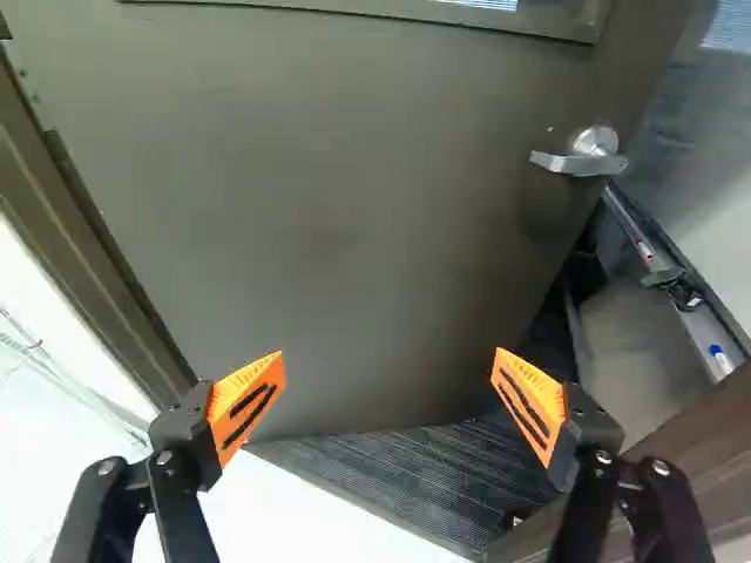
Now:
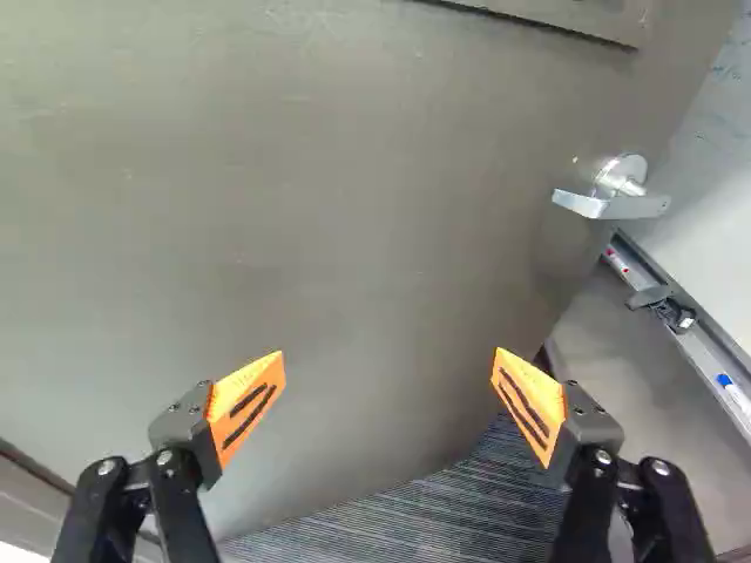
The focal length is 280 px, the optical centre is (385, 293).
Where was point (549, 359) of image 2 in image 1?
[575, 350]
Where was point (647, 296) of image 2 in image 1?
[660, 276]
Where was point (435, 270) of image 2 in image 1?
[440, 210]
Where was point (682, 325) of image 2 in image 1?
[689, 304]
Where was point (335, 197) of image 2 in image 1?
[370, 145]
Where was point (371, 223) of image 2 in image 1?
[393, 166]
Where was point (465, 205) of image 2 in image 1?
[462, 159]
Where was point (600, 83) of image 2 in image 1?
[564, 71]
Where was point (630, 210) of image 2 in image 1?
[593, 167]
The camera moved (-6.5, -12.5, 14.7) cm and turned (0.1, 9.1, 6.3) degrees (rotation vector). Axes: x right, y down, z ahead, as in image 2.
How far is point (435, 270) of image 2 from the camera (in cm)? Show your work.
In image 1: (440, 210)
Lens distortion: small
With the camera's turn undone = (440, 210) rotated by (-0.1, -9.1, -6.3) degrees = (386, 209)
Disparity in y = 209 − 270 = -61 px
Pixels from centre = 209 − 293 = -84 px
Depth = (focal length × move down − pixels from centre × move ahead) / disparity = (280 × (-12.5) − (-84) × 14.7) / (-61) = (-3500 − (-1234.8)) / (-61) = -2265.2 / (-61) = 37.1 cm
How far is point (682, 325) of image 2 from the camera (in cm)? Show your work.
In image 1: (689, 304)
Lens distortion: too large to triangulate
Depth ≈ 64.2 cm
